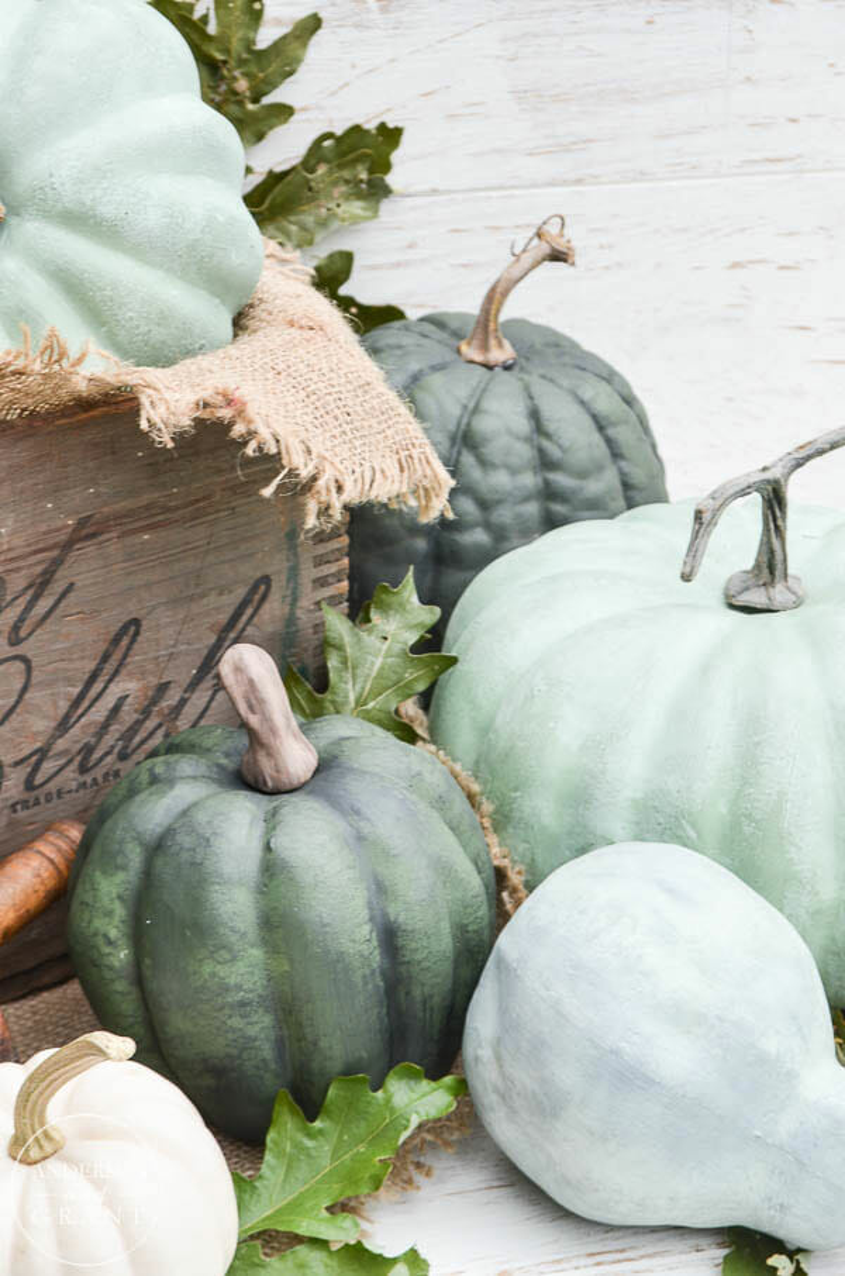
**From the camera, how far is the pumpkin stem located at (503, 288) in inches?**
37.6 inches

**How long does the pumpkin stem located at (503, 288) measure from end to end in inches?**
3.1 inches

